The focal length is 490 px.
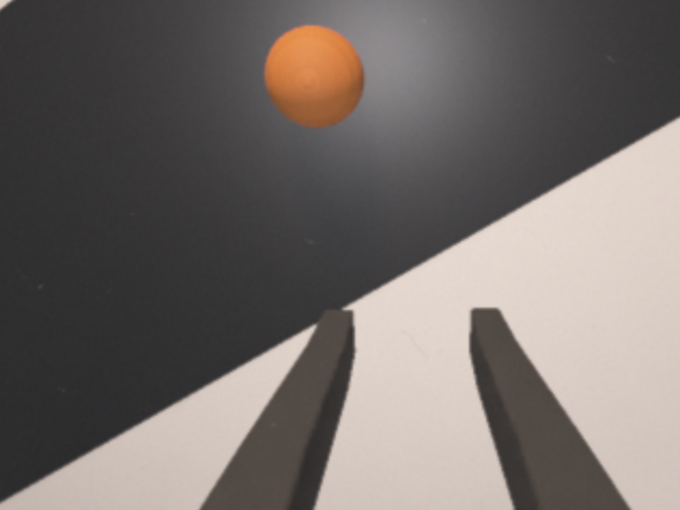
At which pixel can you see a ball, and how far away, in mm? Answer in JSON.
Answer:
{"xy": [315, 76], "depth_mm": 195}

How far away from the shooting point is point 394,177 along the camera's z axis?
25.0 cm

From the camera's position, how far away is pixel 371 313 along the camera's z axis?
285 millimetres

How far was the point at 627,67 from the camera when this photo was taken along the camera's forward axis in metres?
0.213

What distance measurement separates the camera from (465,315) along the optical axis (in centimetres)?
27.8

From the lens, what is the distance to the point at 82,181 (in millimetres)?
272

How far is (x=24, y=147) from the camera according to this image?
26.9cm
